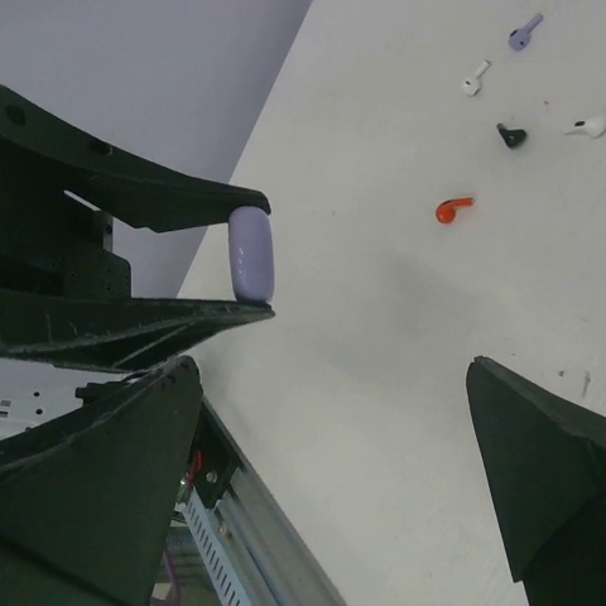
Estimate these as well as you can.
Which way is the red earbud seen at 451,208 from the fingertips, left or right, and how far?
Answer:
right by 3.7 inches
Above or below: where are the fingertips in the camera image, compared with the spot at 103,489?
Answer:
above
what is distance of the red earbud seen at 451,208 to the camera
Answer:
15.8 inches
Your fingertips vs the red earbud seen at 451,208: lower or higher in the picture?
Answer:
lower
